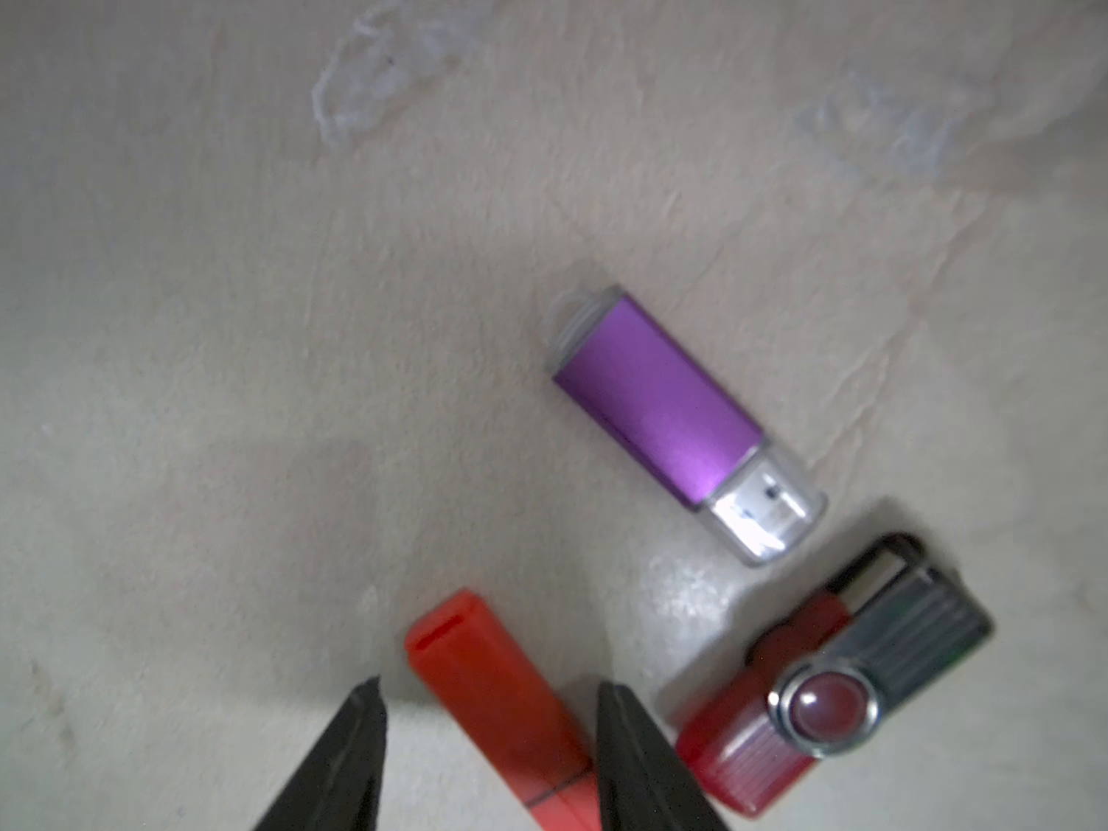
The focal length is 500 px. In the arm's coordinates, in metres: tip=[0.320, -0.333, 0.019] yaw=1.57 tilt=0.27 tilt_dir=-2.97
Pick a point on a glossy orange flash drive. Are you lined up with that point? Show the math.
Glossy orange flash drive: at (500, 720)
Where the gripper would land: (498, 710)
Error right in the picture ≈ 0.000 m
Error up in the picture ≈ 0.003 m
Picture right, in the arm's axes = (cos(yaw), sin(yaw)) = (cos(1.57), sin(1.57)) = (0.001, 1.000)
Picture up, in the arm's axes = (-sin(yaw), cos(yaw)) = (-1.000, 0.001)
Move = error right * picture right + error up * picture up = 0.000 * (0.001, 1.000) + 0.003 * (-1.000, 0.001) = (-0.003, 0.000) m
Goal = tip + move = (0.320, -0.333) + (-0.003, 0.000) = (0.317, -0.333) m
Length of the move = sqrt((-0.003)^2 + 0.000^2) = 0.003 m
Lined up (within 0.02 m)? 0.003 < 0.02, so yes
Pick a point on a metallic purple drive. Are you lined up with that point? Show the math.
Metallic purple drive: at (660, 399)
Where the gripper would land: (498, 710)
Error right in the picture ≈ 0.026 m
Error up in the picture ≈ 0.057 m
Picture right, in the arm's axes = (cos(yaw), sin(yaw)) = (cos(1.57), sin(1.57)) = (0.001, 1.000)
Picture up, in the arm's axes = (-sin(yaw), cos(yaw)) = (-1.000, 0.001)
Move = error right * picture right + error up * picture up = 0.026 * (0.001, 1.000) + 0.057 * (-1.000, 0.001) = (-0.057, 0.026) m
Goal = tip + move = (0.320, -0.333) + (-0.057, 0.026) = (0.263, -0.307) m
Length of the move = sqrt((-0.057)^2 + 0.026^2) = 0.063 m
Lined up (within 0.02 m)? 0.063 >= 0.02, so no
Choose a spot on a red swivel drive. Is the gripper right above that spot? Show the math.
Red swivel drive: at (883, 651)
Where the gripper would land: (498, 710)
Error right in the picture ≈ 0.061 m
Error up in the picture ≈ 0.021 m
Picture right, in the arm's axes = (cos(yaw), sin(yaw)) = (cos(1.57), sin(1.57)) = (0.001, 1.000)
Picture up, in the arm's axes = (-sin(yaw), cos(yaw)) = (-1.000, 0.001)
Move = error right * picture right + error up * picture up = 0.061 * (0.001, 1.000) + 0.021 * (-1.000, 0.001) = (-0.021, 0.061) m
Goal = tip + move = (0.320, -0.333) + (-0.021, 0.061) = (0.299, -0.272) m
Length of the move = sqrt((-0.021)^2 + 0.061^2) = 0.065 m
Lined up (within 0.02 m)? 0.065 >= 0.02, so no
